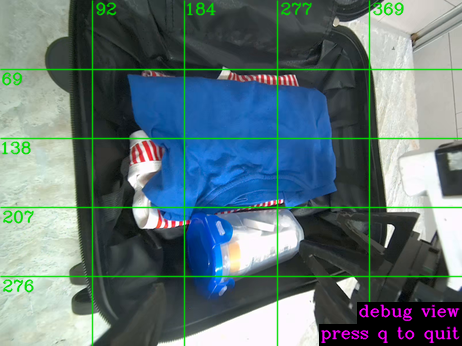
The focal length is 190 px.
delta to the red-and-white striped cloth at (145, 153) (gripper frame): left 4.1 in, then up 0.7 in, then forward 5.9 in
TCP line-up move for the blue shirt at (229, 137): left 0.4 in, then up 0.9 in
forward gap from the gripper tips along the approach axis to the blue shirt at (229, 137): 7.5 in
